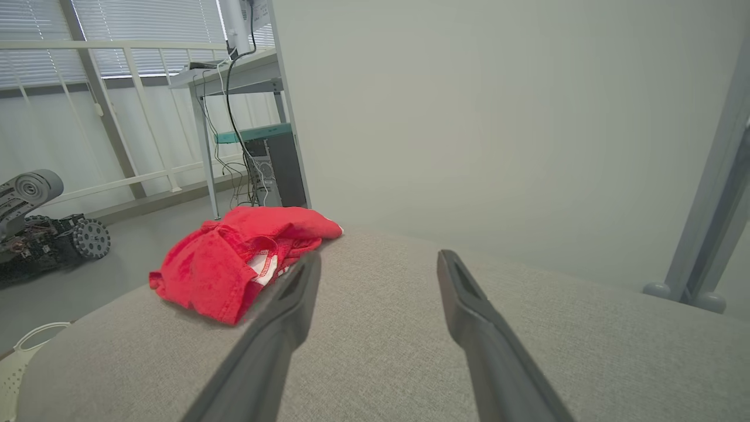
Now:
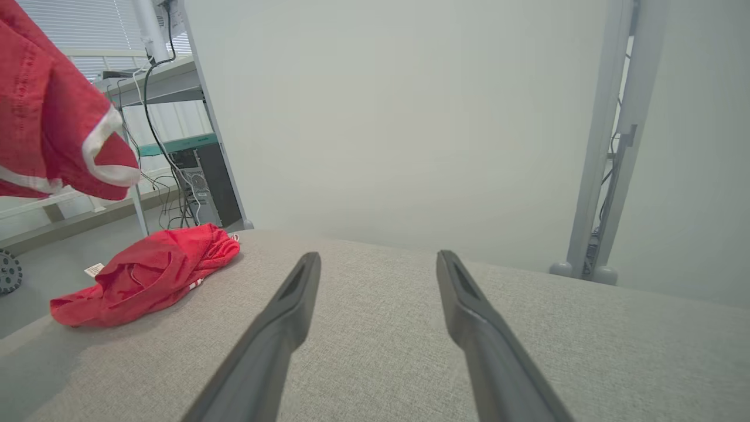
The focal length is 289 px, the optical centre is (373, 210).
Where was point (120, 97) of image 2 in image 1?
[204, 87]
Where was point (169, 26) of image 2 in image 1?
[251, 20]
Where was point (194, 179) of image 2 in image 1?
[262, 167]
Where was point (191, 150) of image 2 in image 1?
[261, 139]
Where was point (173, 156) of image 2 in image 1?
[245, 145]
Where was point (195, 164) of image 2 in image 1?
[265, 153]
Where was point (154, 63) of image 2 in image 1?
[237, 55]
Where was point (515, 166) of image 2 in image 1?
[615, 173]
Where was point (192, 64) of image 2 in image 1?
[274, 56]
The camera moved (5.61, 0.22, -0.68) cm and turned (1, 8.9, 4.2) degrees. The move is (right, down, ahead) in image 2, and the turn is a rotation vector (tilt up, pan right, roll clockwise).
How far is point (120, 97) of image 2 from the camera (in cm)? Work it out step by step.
In image 1: (204, 87)
Lens distortion: too large to triangulate
Depth ≈ 99.3 cm
